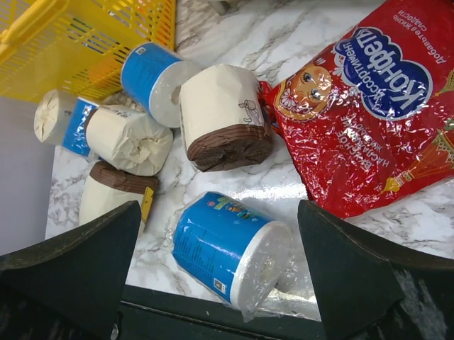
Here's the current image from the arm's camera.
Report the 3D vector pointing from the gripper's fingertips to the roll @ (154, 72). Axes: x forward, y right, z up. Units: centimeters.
26.3, -10.4, 16.7
